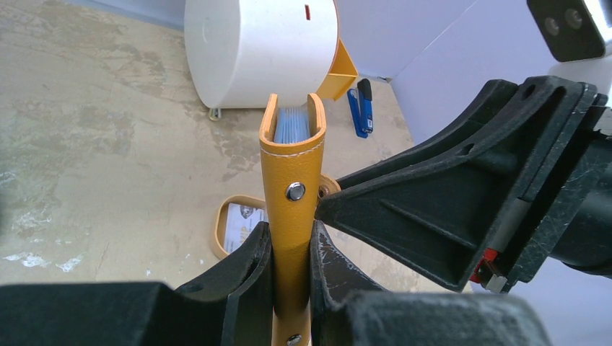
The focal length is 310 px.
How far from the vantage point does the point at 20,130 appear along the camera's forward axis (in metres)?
0.410

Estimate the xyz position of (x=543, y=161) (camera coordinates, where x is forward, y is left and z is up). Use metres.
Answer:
(0.123, -0.093, 0.006)

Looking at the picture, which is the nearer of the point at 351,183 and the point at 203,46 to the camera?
the point at 351,183

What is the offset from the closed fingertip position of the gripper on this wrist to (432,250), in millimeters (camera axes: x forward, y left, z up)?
(6, -68, -12)

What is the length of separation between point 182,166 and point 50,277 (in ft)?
0.725

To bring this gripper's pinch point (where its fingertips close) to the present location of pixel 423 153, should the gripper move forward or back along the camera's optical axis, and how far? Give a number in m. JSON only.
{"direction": "forward", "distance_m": 0.023}

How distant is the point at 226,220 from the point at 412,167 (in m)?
0.383

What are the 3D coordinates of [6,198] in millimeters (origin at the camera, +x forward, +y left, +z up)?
(373, 370, -27)

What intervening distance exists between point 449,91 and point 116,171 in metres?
0.795

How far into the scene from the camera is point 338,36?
1.605 feet

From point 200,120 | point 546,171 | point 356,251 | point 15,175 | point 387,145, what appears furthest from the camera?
point 387,145

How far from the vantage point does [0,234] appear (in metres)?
0.357

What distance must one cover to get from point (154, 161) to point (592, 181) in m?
0.511

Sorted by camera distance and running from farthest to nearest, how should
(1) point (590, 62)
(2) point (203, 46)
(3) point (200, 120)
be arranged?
(3) point (200, 120), (2) point (203, 46), (1) point (590, 62)

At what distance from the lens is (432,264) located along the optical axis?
0.502ft

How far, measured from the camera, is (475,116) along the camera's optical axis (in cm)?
16.2

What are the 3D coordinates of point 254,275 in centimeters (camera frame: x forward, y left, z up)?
(8.2, 1.5, -2.6)

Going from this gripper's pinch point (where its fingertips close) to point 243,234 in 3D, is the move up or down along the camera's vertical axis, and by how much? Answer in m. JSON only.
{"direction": "down", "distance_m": 0.067}

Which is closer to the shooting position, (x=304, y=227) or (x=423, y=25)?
(x=304, y=227)

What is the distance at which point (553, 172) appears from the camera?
0.128 m

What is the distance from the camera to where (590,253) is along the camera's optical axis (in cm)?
13.7

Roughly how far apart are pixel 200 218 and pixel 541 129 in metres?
0.457

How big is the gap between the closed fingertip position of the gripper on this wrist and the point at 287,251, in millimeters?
41

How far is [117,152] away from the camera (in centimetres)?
46.3

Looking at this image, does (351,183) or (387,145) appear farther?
(387,145)

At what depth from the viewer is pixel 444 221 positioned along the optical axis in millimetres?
147
